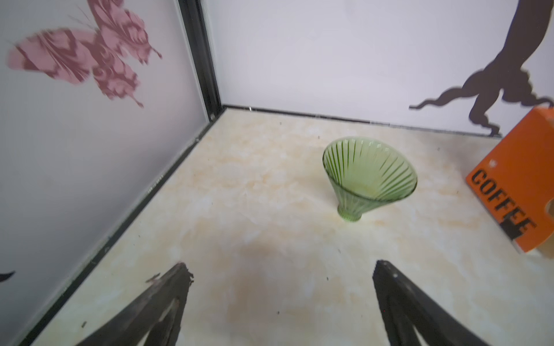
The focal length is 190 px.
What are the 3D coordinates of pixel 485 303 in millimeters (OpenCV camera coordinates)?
(198, 126, 186)

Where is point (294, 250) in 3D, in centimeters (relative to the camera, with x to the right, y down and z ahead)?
(1.6, 9.1, 22.1)

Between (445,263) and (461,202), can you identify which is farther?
(461,202)

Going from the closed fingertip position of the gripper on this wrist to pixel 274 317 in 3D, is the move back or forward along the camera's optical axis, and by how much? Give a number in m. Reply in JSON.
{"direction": "forward", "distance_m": 0.082}

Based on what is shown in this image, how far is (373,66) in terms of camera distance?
1.301 ft

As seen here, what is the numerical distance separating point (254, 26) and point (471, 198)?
0.465m

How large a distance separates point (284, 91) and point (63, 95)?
1.190 feet

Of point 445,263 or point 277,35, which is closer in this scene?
point 445,263

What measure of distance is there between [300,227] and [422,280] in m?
0.134

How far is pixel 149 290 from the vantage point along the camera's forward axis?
0.236 ft

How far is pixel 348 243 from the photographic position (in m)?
0.227

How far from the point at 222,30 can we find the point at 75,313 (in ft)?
1.513

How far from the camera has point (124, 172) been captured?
0.298 m

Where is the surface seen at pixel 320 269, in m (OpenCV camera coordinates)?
(0.043, 0.104, 0.207)

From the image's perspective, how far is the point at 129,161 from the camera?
0.304m

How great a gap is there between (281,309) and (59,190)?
284 mm

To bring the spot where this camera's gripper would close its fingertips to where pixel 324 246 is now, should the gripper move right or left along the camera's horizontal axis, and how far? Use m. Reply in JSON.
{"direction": "right", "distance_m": 0.052}

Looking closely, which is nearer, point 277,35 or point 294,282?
point 294,282

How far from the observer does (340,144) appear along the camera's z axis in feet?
0.785

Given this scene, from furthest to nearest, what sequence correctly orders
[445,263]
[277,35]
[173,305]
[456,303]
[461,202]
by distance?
[277,35] > [461,202] > [445,263] > [456,303] > [173,305]

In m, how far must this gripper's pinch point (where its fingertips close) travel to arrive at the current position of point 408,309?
0.053

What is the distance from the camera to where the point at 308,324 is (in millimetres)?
173

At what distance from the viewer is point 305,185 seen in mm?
290

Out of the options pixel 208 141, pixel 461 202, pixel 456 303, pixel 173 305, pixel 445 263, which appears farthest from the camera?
pixel 208 141

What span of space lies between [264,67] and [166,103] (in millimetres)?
215

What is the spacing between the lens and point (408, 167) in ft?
0.672

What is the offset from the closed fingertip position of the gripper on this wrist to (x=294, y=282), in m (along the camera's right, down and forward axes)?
(0.015, 0.061, 0.103)
